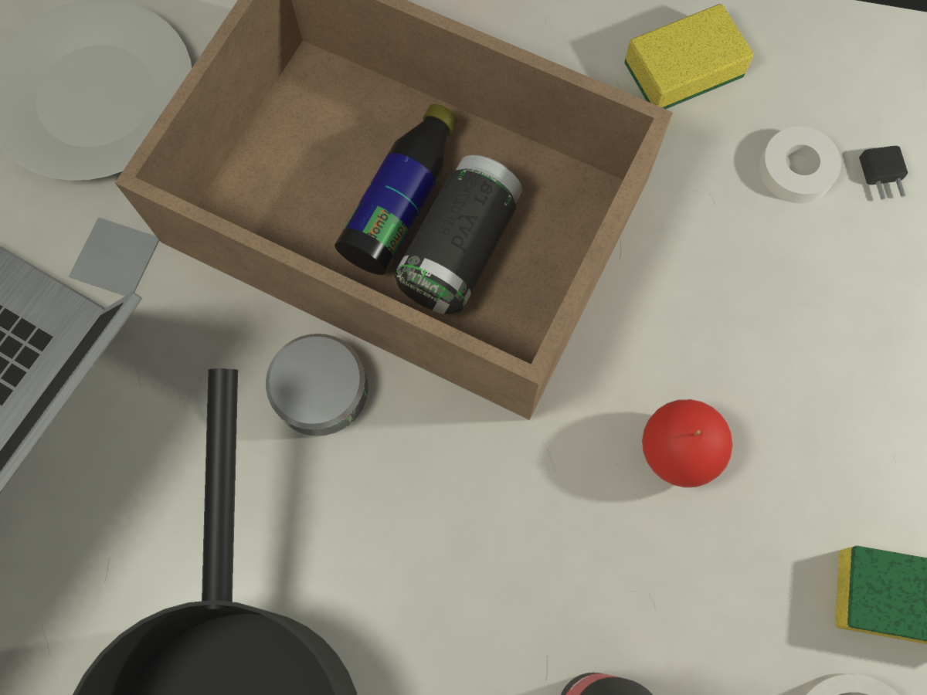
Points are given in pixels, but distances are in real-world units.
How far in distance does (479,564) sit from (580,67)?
0.490m

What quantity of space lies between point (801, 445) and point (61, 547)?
25.12 inches

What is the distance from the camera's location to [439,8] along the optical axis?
96.0 cm

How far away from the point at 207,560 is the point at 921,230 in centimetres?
69.1

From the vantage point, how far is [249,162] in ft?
2.977

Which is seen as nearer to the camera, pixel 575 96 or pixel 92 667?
pixel 92 667

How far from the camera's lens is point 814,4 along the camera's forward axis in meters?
0.957

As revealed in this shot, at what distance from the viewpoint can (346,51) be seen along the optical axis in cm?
92.6

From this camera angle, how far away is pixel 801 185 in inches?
34.50

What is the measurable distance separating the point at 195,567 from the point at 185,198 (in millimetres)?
330

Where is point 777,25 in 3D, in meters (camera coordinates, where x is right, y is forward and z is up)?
(0.314, 0.950, 0.322)

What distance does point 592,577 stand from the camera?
79.2cm

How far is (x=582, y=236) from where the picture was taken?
88.1 cm

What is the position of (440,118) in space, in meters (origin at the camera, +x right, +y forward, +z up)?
(-0.021, 0.874, 0.210)

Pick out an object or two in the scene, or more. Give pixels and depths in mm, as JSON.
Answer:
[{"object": "jar", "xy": [459, 235], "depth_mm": 810}, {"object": "plug", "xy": [884, 167], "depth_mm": 883}]

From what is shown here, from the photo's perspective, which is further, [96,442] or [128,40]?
[128,40]

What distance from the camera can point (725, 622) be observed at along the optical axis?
0.780 m

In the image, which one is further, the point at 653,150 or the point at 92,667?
the point at 653,150
